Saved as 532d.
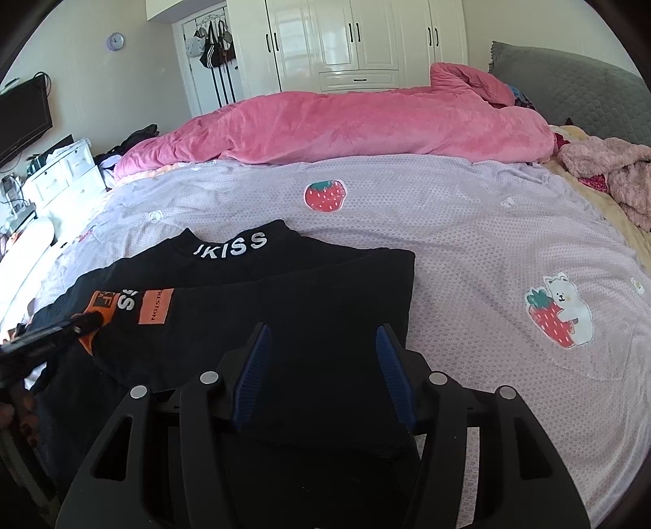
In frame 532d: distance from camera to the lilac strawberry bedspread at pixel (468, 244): 23.5 centimetres
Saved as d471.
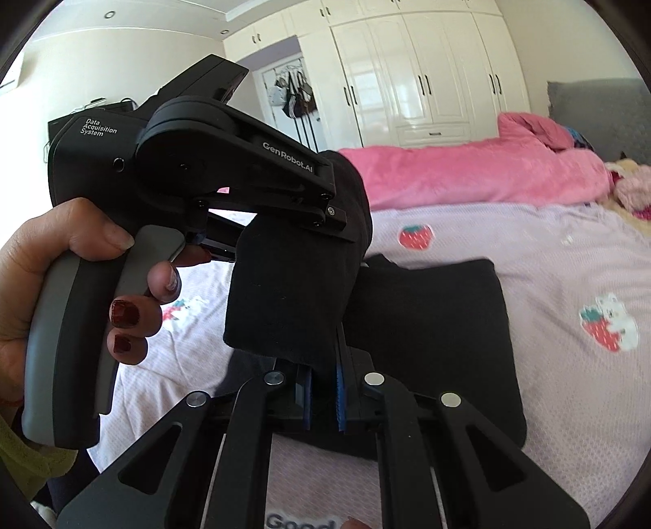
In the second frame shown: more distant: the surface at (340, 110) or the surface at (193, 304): the surface at (340, 110)
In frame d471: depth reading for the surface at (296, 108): 288.8 centimetres
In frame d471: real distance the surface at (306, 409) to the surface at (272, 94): 380.4 centimetres
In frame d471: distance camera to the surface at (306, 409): 6.9 centimetres
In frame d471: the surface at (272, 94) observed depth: 285.5 centimetres
